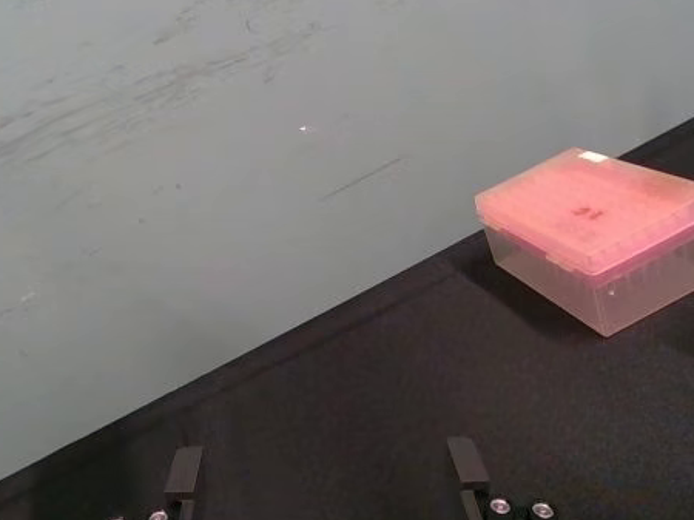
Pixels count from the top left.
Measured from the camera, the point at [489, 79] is 715 millimetres away.
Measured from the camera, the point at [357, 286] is 750 millimetres away.
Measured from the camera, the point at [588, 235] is 326 millimetres away.
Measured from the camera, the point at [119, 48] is 580 millimetres away.
